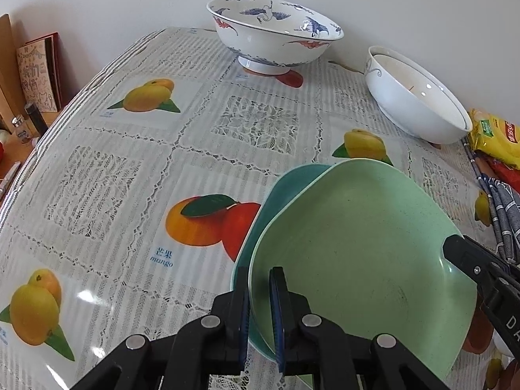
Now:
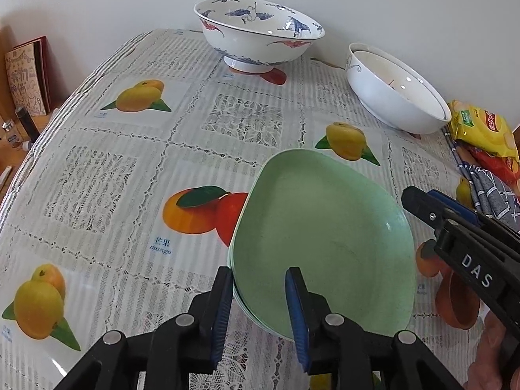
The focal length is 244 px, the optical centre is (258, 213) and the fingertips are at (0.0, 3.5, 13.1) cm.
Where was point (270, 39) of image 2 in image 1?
[286, 39]
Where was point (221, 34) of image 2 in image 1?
[235, 32]
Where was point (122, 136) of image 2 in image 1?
[127, 138]
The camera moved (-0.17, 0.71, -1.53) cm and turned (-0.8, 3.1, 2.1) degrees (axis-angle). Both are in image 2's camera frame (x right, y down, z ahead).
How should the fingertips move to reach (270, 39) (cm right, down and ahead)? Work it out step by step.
In image 1: (286, 39)
Lens distortion: too large to triangulate
Depth ≈ 21.8 cm
Right of the camera ≈ 1.3 cm
Down from the camera ≈ -19.1 cm
Offset = (right, down, depth) - fingertips = (1.3, -19.1, 21.8) - (0.0, 3.5, 13.1) = (1.3, -22.6, 8.7) cm
Would closing now pinch that exact spot? no
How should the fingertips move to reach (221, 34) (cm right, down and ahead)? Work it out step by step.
In image 1: (235, 32)
Lens distortion: too large to triangulate
Depth ≈ 22.4 cm
Right of the camera ≈ -4.3 cm
Down from the camera ≈ -20.7 cm
Offset = (right, down, depth) - fingertips = (-4.3, -20.7, 22.4) - (0.0, 3.5, 13.1) = (-4.3, -24.2, 9.3) cm
Would closing now pinch that exact spot? no
